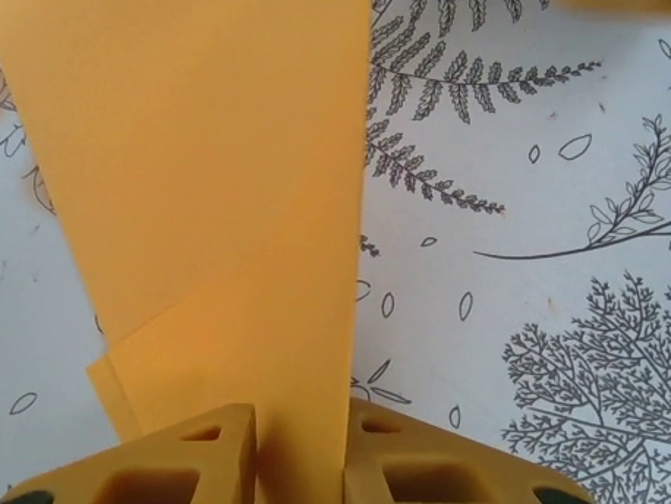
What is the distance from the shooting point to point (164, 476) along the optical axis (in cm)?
7.2

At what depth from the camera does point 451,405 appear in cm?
11.5

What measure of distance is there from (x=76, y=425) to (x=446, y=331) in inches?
2.97

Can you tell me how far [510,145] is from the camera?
129 mm

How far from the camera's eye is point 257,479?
94 mm

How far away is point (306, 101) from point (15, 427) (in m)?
0.09

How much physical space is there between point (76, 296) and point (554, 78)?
0.12 meters

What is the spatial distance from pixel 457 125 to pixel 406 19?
0.03 metres

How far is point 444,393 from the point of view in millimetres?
115

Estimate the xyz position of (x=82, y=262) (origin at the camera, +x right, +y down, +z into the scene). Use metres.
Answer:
(-0.054, 0.002, 0.120)

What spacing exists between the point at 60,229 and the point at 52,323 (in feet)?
0.07

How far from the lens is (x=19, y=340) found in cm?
11.5

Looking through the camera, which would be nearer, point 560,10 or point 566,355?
point 566,355

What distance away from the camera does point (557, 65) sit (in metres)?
0.14

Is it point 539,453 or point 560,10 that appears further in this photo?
point 560,10

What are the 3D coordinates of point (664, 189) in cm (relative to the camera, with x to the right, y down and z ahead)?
(6.9, -1.3, 12.7)

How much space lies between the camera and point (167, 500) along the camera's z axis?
0.07 m

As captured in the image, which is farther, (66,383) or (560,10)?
(560,10)

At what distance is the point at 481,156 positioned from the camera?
128mm

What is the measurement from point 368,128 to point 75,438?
0.09 meters

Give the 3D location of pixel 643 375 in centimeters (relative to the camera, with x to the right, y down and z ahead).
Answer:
(5.8, 2.3, 11.7)
